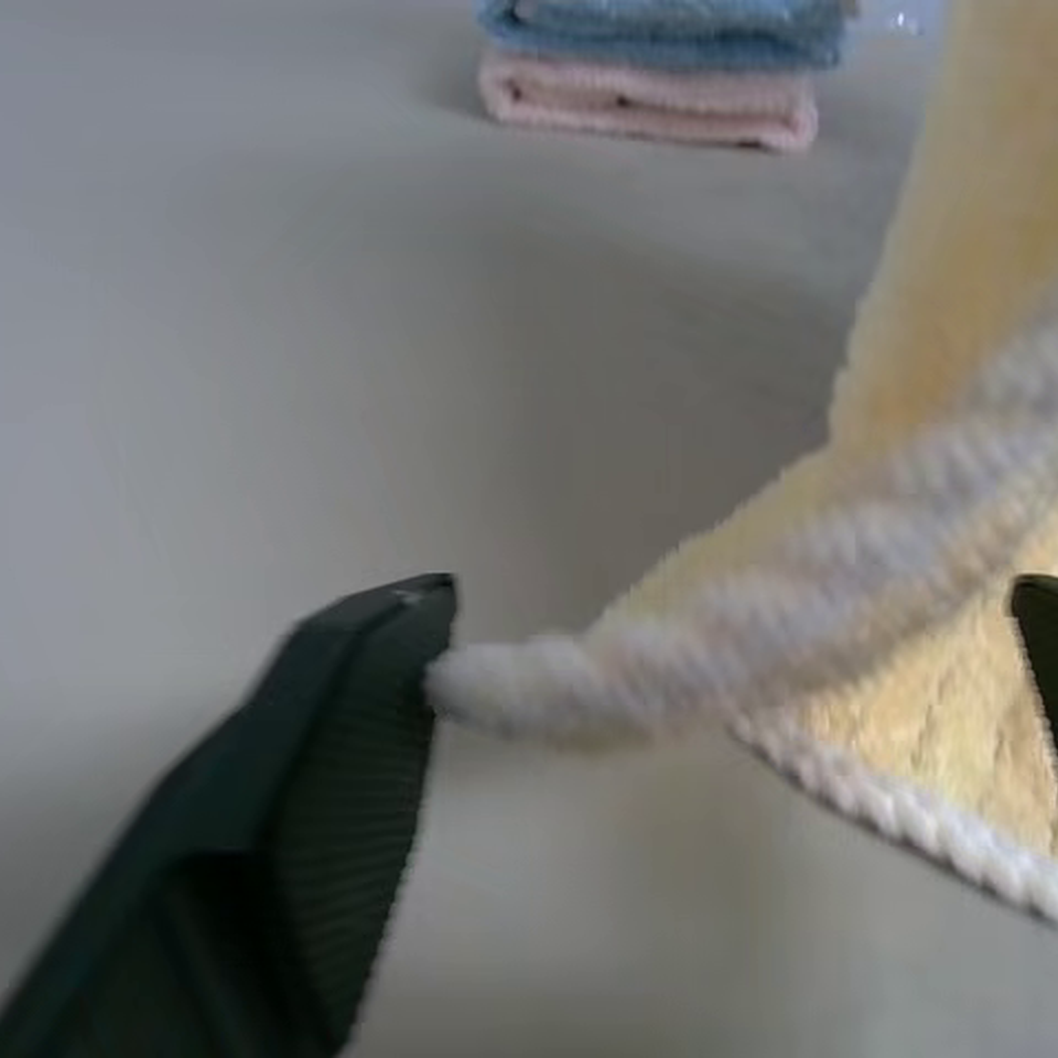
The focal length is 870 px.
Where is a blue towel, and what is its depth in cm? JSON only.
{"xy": [666, 34], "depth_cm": 33.6}
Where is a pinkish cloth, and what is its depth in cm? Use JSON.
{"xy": [547, 93], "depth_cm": 35.4}
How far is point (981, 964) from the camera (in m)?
0.126
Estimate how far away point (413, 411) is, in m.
0.208
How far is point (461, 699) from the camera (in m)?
0.095
